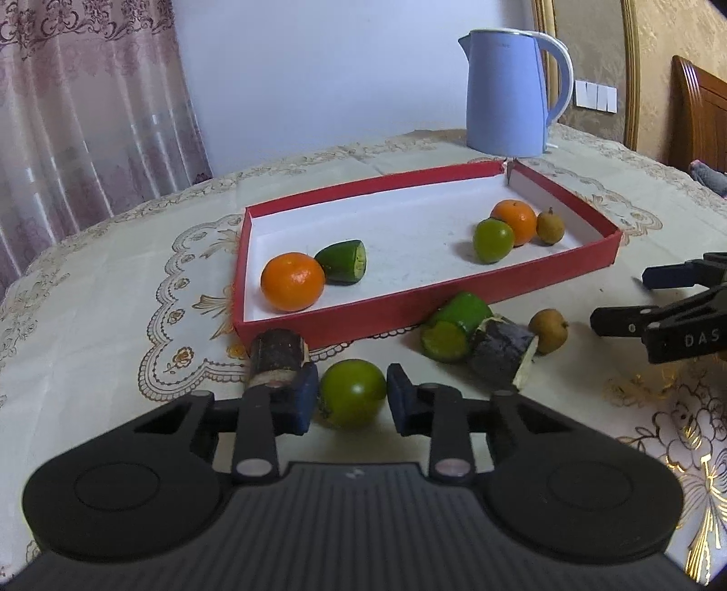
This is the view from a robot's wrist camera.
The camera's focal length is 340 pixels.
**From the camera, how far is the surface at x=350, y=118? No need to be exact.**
Depth: 103 centimetres.

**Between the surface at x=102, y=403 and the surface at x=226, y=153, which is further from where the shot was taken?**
Probably the surface at x=226, y=153.

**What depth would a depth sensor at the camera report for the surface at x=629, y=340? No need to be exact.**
I'd say 17 centimetres.

